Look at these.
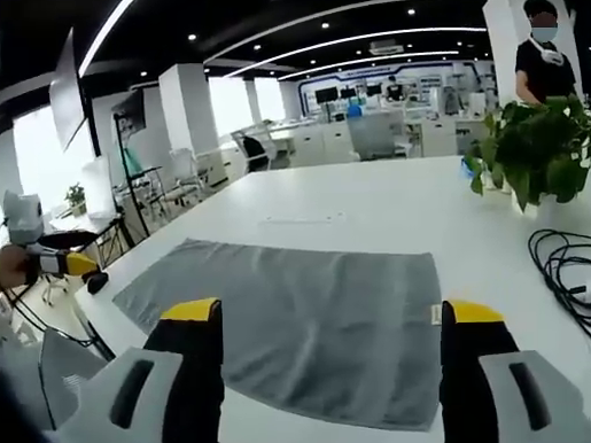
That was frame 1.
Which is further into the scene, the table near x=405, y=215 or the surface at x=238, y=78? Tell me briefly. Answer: The surface at x=238, y=78 is the farther one.
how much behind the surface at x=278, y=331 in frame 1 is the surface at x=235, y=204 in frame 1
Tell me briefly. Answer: Estimated 2.0 feet.
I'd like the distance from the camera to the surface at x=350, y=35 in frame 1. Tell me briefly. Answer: It's 13.2 feet away.
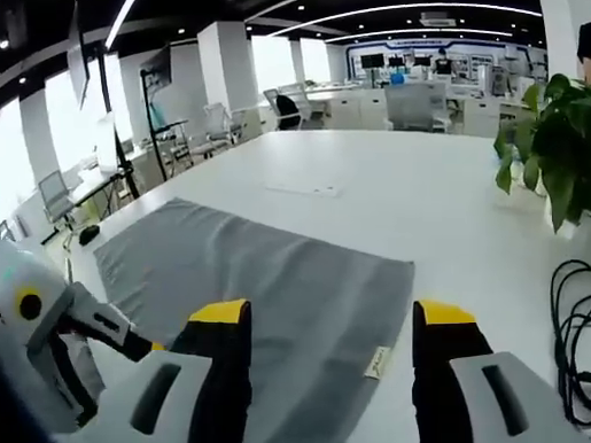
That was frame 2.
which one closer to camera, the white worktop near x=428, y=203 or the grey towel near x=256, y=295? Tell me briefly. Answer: I'd say the grey towel.
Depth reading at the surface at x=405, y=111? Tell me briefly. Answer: Depth: 6.5 feet.
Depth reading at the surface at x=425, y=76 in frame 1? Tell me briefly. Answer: Around 15.2 feet.
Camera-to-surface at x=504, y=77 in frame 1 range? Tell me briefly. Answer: Estimated at 6.3 feet.
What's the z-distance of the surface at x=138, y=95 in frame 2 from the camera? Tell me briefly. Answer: Roughly 11.9 feet from the viewpoint.
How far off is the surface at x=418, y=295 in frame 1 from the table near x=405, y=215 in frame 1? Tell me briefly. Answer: Close to 1.0 feet.
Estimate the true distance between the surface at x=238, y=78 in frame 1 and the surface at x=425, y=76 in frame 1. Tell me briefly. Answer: About 15.8 feet, straight-line.
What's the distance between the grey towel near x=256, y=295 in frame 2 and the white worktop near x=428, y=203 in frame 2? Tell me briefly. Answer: 1.2 feet or so.
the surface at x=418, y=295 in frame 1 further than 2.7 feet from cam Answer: No
